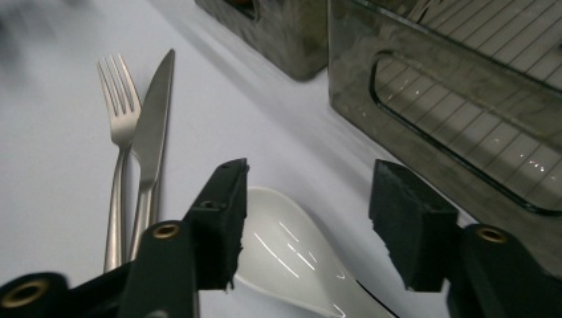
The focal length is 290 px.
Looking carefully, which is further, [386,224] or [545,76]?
[545,76]

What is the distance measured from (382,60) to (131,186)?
0.499ft

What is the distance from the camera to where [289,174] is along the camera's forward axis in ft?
0.520

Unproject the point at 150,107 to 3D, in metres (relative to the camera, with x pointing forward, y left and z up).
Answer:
(0.197, 0.089, 0.035)

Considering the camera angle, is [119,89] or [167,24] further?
[167,24]

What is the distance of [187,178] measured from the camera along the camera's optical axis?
16.8cm

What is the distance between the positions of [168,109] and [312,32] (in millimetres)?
108

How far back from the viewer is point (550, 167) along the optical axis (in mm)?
139

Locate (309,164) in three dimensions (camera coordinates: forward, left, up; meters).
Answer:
(0.160, -0.016, -0.003)

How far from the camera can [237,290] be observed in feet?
0.436

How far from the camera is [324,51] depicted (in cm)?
17.9

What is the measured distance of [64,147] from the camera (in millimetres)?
196

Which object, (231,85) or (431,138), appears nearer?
(431,138)

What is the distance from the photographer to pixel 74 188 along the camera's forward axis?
17.7 cm

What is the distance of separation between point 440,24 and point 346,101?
0.104m

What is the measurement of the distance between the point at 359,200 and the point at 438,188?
0.124 feet

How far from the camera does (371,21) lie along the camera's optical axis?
10.8 cm

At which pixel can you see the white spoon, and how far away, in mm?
(292,259), 127 mm
